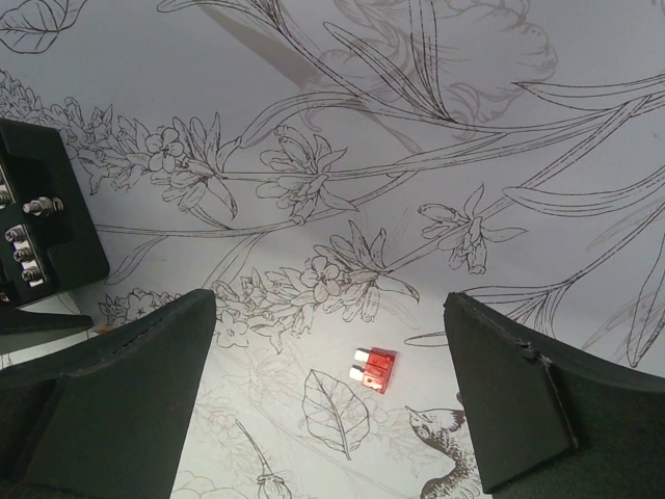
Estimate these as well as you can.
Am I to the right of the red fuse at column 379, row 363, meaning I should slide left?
No.
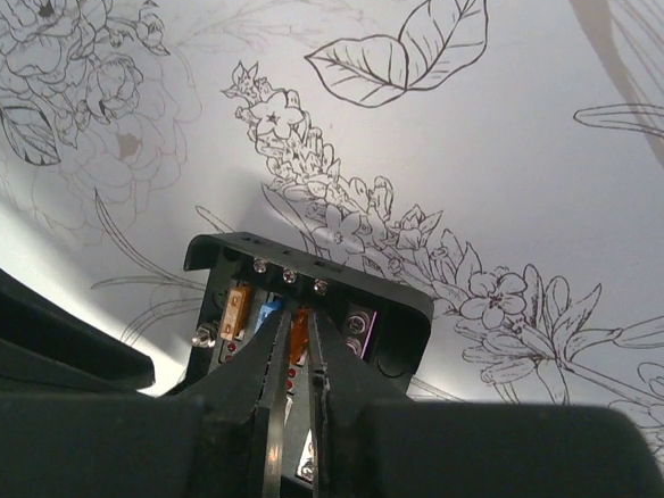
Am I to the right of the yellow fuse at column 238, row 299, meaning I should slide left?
Yes.
